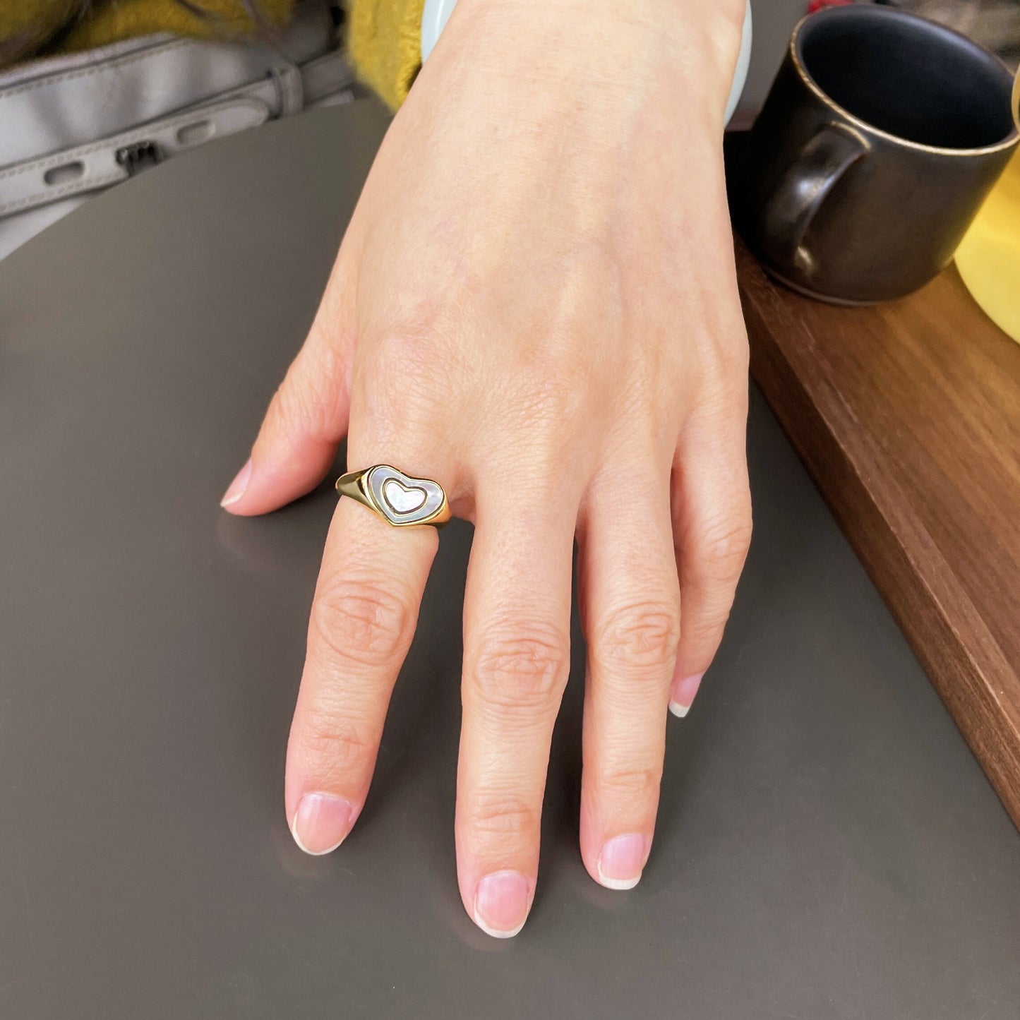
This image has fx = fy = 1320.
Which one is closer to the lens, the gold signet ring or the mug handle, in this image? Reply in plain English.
Out of the gold signet ring and the mug handle, closest to the camera is the gold signet ring.
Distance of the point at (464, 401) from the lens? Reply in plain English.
The distance between the lens and the point at (464, 401) is 25 centimeters.
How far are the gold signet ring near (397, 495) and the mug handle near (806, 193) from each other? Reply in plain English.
The distance from the gold signet ring near (397, 495) to the mug handle near (806, 193) is 12 centimeters.
